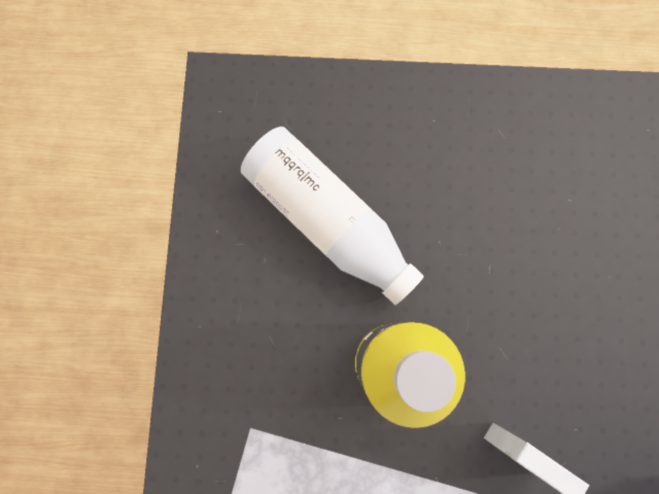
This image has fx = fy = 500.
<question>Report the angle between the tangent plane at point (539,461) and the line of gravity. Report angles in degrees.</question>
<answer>Approximately 90°.</answer>
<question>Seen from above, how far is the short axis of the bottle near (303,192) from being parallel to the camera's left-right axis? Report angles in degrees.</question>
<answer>Approximately 45°.</answer>
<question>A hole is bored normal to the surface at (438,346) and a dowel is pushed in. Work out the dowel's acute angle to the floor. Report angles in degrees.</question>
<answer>Approximately 34°.</answer>
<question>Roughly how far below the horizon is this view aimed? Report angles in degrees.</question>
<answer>Approximately 81°.</answer>
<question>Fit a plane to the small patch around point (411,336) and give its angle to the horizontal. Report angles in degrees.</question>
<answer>Approximately 56°.</answer>
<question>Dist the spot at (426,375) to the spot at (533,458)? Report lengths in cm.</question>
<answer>Approximately 11.3 cm.</answer>
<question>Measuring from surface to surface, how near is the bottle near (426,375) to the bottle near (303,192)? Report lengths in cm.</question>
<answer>Approximately 1.3 cm.</answer>
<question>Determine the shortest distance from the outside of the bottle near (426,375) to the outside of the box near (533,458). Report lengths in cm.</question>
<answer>Approximately 5.5 cm.</answer>
